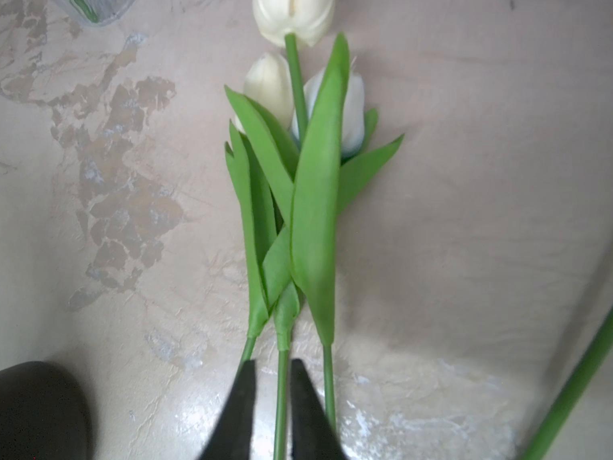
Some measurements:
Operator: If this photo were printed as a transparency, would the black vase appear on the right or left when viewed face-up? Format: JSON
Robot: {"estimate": "left"}
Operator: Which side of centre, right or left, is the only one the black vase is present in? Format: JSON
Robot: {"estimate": "left"}
